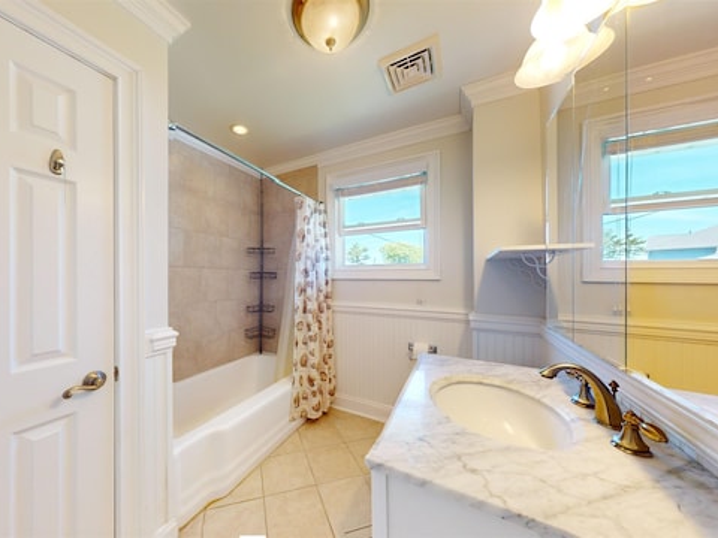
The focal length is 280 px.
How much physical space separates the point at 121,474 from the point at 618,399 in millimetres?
1658

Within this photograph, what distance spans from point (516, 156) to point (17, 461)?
245 centimetres

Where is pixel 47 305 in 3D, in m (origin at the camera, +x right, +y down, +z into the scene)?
(-0.96, 0.11, 0.68)

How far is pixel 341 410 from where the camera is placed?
229cm

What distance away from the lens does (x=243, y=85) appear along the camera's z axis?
1474 mm

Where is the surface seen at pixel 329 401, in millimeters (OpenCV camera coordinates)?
(-289, 1078, 2259)

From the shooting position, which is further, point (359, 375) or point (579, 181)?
point (359, 375)

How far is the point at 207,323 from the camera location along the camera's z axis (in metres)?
2.06

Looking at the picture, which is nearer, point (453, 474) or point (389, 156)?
point (453, 474)

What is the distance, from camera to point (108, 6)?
0.85 meters

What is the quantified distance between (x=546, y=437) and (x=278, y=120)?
2.10m

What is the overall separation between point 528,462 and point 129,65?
5.61ft

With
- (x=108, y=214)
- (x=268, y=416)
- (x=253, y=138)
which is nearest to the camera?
(x=108, y=214)

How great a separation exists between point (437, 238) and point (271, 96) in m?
1.44

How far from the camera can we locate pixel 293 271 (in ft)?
7.37

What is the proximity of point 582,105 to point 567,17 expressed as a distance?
44 cm

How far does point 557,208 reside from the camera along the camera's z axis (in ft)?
5.01

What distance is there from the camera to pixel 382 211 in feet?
7.64

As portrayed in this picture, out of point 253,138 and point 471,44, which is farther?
point 253,138

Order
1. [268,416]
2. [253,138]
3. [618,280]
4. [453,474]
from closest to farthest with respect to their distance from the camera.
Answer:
[453,474], [618,280], [268,416], [253,138]

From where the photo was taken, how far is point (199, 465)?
1.22 m

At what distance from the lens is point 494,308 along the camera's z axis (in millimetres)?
1857

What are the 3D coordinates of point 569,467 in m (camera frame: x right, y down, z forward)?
(0.42, 0.42, 0.68)
